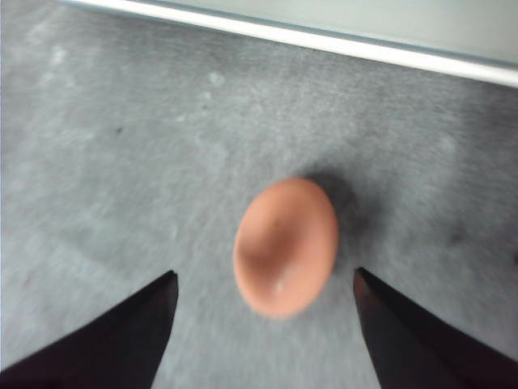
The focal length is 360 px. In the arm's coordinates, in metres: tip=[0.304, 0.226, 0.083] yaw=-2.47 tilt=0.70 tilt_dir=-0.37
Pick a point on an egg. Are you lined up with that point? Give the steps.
Egg: pixel (286, 237)
Going straight down, the gripper lands at: (287, 280)
Offset right in the image ~ 0.000 m
Offset up in the image ~ 0.016 m
Image right, in the arm's axes = (cos(yaw), sin(yaw)) = (cos(-2.47), sin(-2.47)) = (-0.783, -0.622)
Image up, in the arm's axes = (-sin(yaw), cos(yaw)) = (0.622, -0.783)
Move = offset right * image right + offset up * image up = 0.000 * (-0.783, -0.622) + 0.016 * (0.622, -0.783) = (0.010, -0.013) m
Target = tip + move = (0.304, 0.226) + (0.010, -0.013) = (0.314, 0.213) m
Distance to move = sqrt(0.010**2 + (-0.013)**2) = 0.016 m
Lined up (within 0.02 m)? 0.016 < 0.02, so yes
